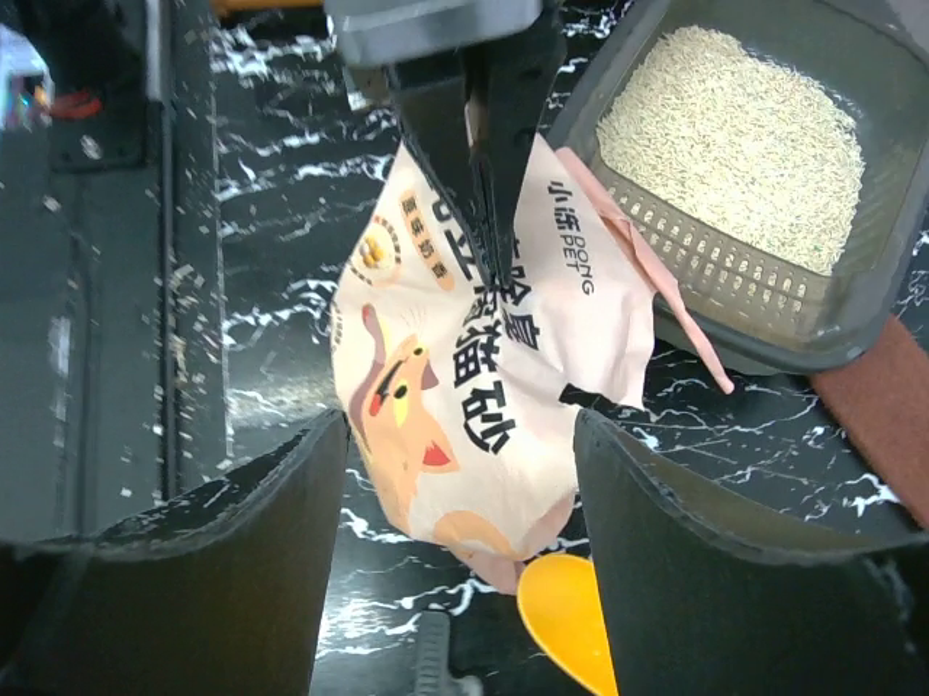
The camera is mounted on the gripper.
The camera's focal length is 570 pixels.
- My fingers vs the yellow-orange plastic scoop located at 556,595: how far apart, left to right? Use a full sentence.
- Laterally, the yellow-orange plastic scoop located at 556,595 lies away from the gripper tips by 5.0 centimeters right.
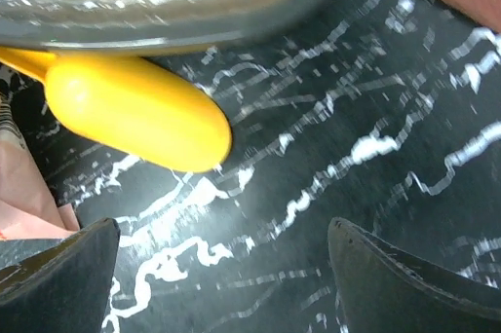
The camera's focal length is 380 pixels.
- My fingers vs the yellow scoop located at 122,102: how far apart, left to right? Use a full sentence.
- Laterally, the yellow scoop located at 122,102 lies away from the gripper tips by 5.8 centimeters left.
